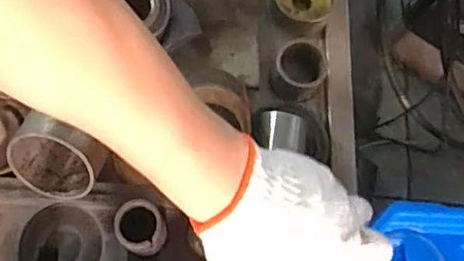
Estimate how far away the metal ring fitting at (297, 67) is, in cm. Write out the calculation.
Opposite edges: (298, 40), (298, 101)
Actual span ≈ 6.1 cm
Span in the image = 101 − 40 = 61 px
Focal length ≈ 570 px
Distance from the camera = focal length × actual span ÷ span in the image = 570 × 6.1 ÷ 61 = 57.0 cm
